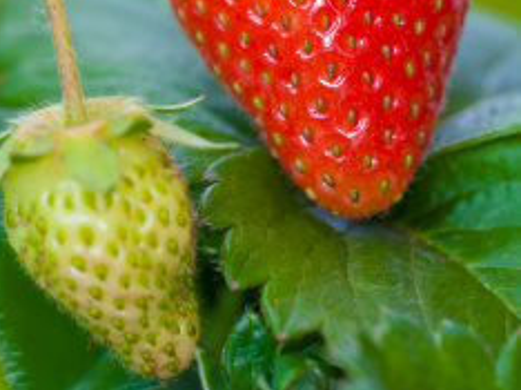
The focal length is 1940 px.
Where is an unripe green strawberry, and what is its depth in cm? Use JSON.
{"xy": [112, 250], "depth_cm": 15.7}
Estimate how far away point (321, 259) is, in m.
0.172
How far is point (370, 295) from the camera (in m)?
0.167
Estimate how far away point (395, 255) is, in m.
0.175
